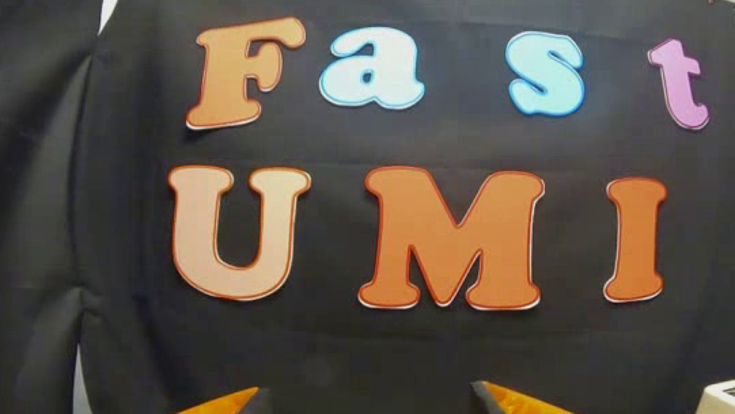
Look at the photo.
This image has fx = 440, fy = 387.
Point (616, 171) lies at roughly 77.4 centimeters from the camera.
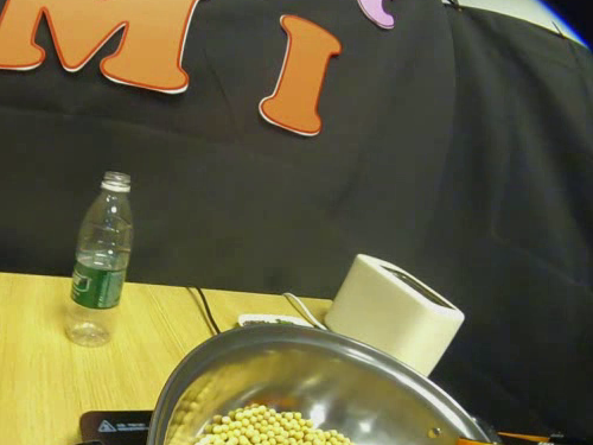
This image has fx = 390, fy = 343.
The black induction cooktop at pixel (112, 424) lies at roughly 20.7 centimeters from the camera.
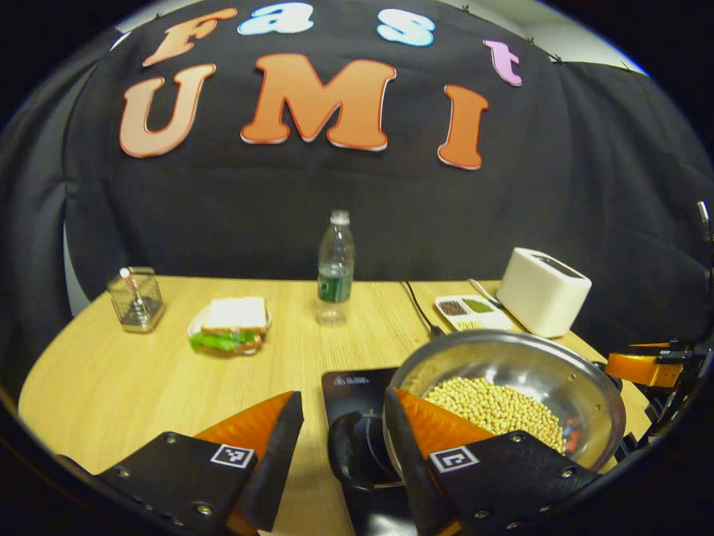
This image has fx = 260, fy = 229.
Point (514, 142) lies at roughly 52.6 centimeters from the camera.
